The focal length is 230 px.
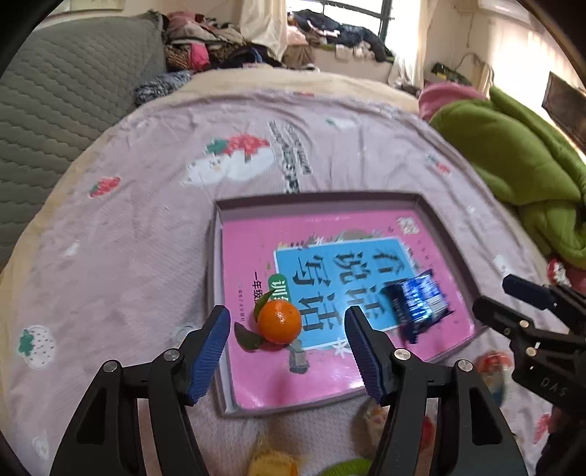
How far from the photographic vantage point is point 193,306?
20.1cm

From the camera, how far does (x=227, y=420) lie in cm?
14.5

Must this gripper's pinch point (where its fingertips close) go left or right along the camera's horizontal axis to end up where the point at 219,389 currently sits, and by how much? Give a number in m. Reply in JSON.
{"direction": "left", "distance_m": 0.053}

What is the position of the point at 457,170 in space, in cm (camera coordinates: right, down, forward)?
(42.4, -20.3, 43.0)

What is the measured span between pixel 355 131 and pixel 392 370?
1.701 ft

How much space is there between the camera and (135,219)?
25.9cm

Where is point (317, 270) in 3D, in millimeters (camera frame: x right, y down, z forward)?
(30, 20, 243)

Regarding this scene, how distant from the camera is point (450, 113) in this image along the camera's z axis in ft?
1.547

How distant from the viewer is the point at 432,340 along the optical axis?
199mm

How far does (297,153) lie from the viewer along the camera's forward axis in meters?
0.376

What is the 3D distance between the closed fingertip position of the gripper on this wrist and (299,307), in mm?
90

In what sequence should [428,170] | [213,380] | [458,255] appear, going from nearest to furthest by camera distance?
1. [213,380]
2. [458,255]
3. [428,170]

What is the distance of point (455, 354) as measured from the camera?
18.8cm

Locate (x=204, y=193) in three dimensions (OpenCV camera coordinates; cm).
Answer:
(-12.0, -8.1, 29.7)

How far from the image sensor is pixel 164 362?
68 millimetres

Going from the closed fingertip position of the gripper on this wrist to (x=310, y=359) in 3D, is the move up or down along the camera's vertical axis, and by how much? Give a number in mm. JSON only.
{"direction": "down", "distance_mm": 63}

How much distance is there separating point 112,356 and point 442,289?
0.380 m

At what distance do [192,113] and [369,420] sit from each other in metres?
0.673

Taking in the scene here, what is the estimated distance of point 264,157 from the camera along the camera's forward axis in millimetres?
360

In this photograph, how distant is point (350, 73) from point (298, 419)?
2.899 meters

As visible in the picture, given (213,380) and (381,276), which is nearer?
(213,380)

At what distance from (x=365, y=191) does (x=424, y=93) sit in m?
0.666

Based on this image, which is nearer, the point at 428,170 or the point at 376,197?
the point at 376,197

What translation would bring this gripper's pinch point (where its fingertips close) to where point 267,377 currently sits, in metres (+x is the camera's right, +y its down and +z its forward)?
(-0.019, 0.075, 0.044)

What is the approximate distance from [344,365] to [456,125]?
2.407 ft

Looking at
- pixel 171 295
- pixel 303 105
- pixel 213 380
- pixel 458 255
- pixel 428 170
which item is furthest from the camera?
pixel 303 105

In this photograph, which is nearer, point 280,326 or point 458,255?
point 280,326
